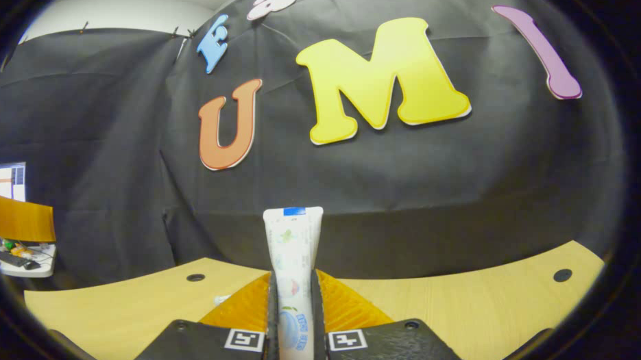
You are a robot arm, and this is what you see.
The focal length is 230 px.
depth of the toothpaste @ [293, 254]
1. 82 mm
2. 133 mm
2
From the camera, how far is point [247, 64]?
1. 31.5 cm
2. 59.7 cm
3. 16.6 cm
2
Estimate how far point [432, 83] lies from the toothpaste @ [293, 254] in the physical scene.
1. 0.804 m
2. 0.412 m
2
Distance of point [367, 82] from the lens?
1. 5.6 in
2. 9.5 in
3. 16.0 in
3
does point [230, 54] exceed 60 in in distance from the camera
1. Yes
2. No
2
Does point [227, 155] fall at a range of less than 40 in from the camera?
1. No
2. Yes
2
